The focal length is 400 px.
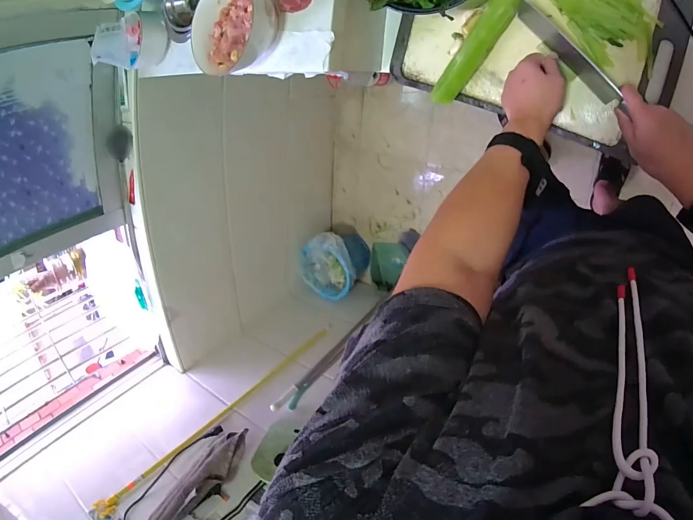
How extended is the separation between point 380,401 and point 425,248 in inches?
6.10

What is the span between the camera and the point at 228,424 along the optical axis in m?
1.029

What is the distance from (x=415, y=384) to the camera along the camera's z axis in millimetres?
245

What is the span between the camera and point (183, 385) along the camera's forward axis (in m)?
1.238

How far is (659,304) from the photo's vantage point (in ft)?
0.804

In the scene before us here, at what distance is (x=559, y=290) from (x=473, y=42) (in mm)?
362

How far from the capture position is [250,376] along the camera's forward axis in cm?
141.7

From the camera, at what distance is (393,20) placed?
0.545 meters

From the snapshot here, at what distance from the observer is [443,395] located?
0.238 metres

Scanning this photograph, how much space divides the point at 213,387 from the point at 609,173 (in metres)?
1.485

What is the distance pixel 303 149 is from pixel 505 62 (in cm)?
103.2

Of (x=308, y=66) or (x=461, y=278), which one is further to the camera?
(x=308, y=66)

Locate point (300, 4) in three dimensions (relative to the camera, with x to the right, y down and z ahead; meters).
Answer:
(-0.080, -0.349, 0.465)

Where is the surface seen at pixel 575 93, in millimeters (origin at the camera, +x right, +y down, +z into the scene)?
(308, -228, 437)

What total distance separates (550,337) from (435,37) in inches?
18.70

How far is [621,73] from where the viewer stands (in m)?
0.385

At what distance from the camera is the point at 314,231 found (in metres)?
1.619

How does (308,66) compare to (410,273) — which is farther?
(308,66)

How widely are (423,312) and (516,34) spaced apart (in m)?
0.438

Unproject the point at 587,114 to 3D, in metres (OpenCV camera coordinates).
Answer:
(0.324, -0.199, 0.438)
